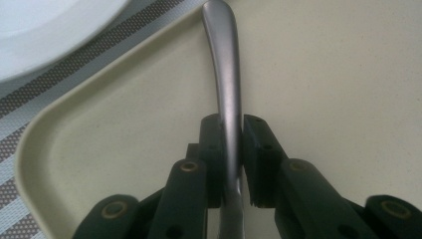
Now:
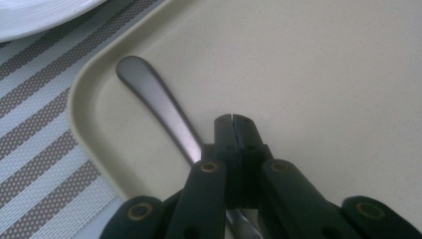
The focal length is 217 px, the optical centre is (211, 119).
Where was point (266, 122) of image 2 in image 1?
hidden
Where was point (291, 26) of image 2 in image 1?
[257, 88]
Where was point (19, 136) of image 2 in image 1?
out of view
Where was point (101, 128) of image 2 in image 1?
[51, 178]
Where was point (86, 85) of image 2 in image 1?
[38, 133]
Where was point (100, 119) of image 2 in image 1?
[51, 168]
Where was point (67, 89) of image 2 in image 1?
[20, 127]
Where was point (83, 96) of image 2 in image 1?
[34, 144]
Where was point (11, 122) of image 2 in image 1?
out of view
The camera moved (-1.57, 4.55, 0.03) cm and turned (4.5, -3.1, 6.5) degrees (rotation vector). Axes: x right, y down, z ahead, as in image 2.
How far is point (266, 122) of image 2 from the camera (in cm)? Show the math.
Same point in image 1: hidden, so can't triangulate
Depth: about 11.8 cm
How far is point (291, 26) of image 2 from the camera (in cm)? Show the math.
Same point in image 1: (257, 88)
Lens distortion: small
Without the rotation = (257, 88) rotated by (-4.5, 3.1, -6.5) degrees = (266, 99)
Disparity in y = 99 - 26 = 73 px
Pixels from centre = 99 - 119 = -20 px
Depth = (focal length * move down - pixels from centre * move ahead) / disparity = (217 * 4.55 - (-20) * 0.03) / 73 = (987.35 - (-0.6)) / 73 = 987.95 / 73 = 13.5 cm
